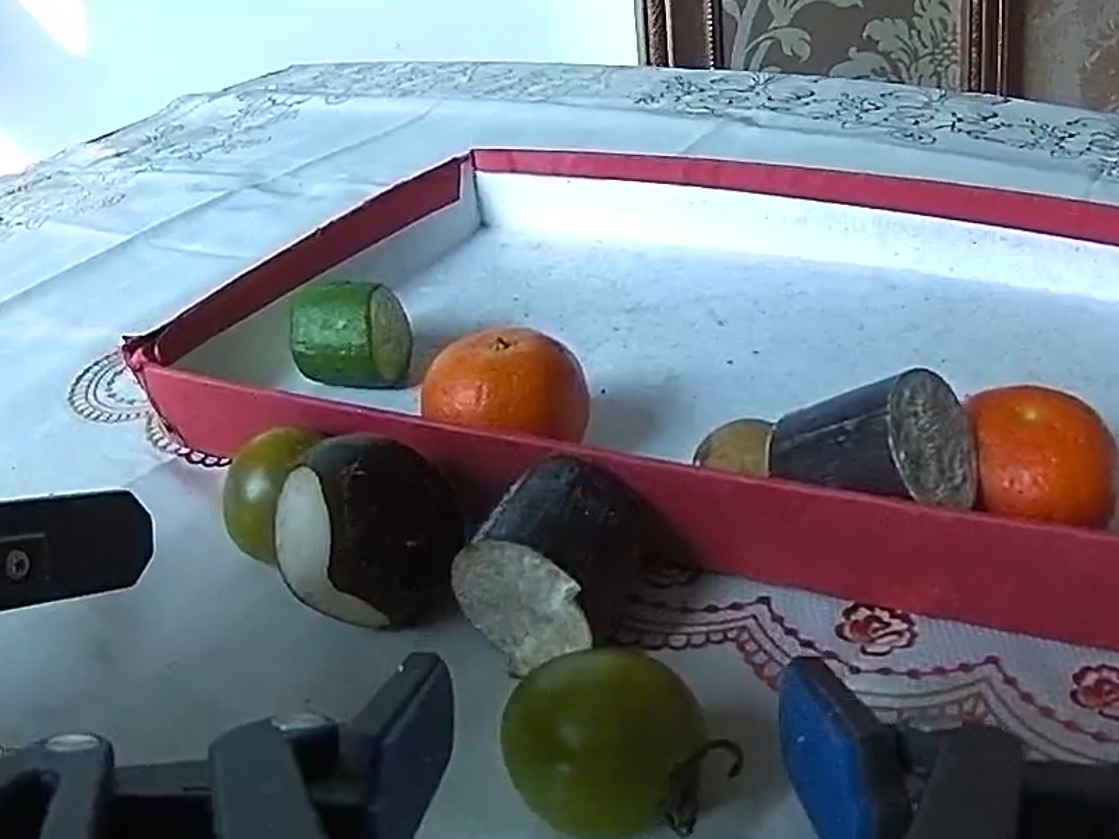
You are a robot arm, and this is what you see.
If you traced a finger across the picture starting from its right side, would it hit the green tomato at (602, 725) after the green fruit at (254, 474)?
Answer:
No.
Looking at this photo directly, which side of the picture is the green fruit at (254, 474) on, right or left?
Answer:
Left.
